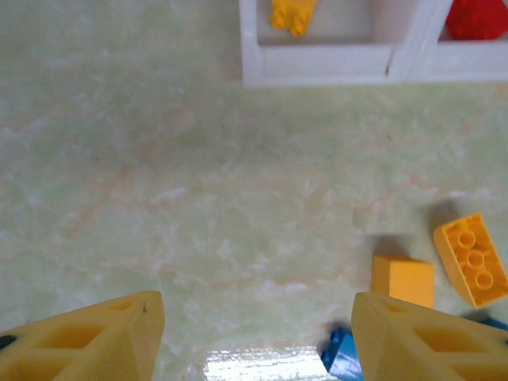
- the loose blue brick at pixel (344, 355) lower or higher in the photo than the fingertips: lower
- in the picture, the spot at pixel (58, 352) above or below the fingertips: below
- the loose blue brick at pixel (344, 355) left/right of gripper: right
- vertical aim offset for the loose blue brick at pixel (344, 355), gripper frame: down by 14.3 cm
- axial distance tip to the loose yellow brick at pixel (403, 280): 9.2 cm
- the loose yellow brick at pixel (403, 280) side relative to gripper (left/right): right
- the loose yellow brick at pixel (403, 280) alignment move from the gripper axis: right by 10.2 cm and down by 8.8 cm
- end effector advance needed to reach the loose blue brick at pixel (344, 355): 7.1 cm
